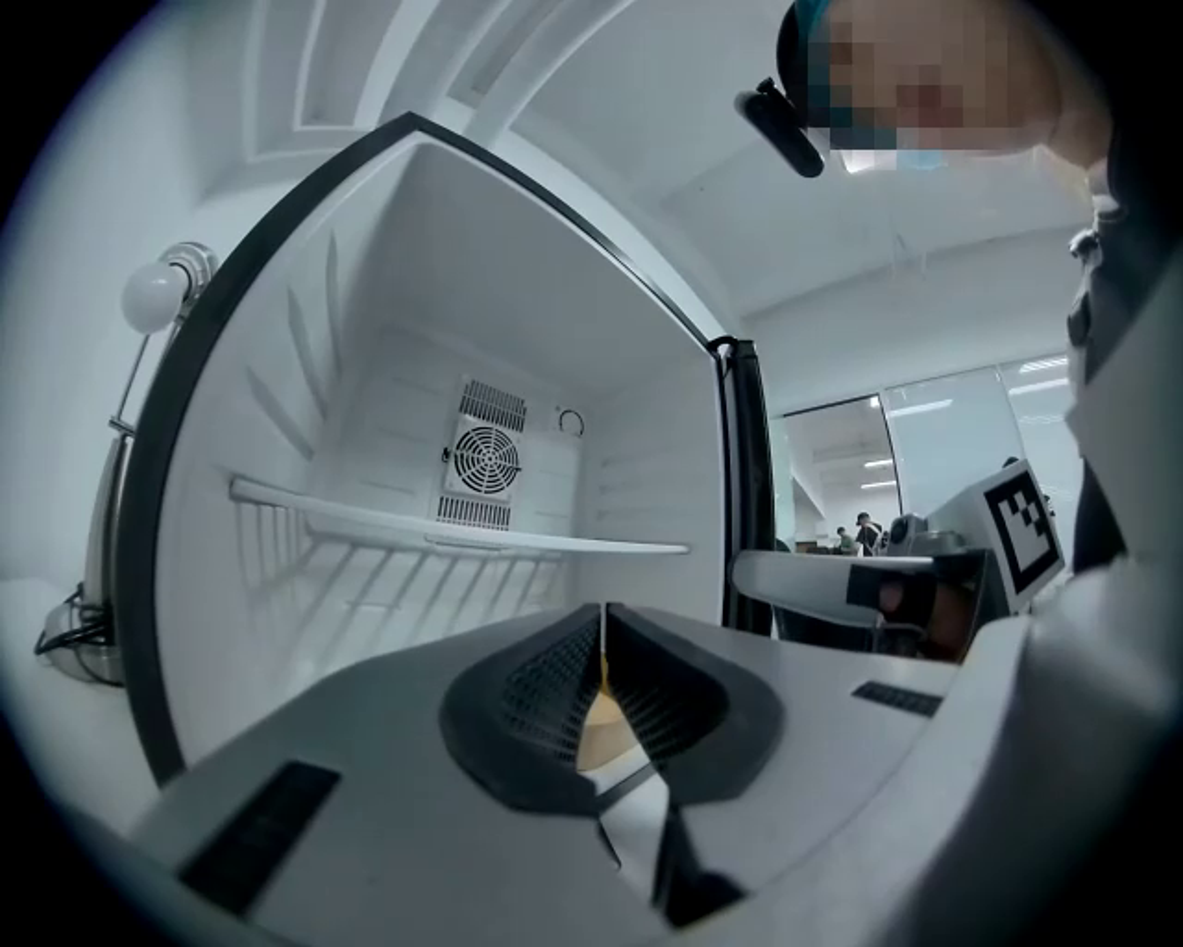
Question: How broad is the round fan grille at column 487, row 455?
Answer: 8.4 centimetres.

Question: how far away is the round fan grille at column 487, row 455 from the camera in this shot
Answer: 32.6 centimetres.

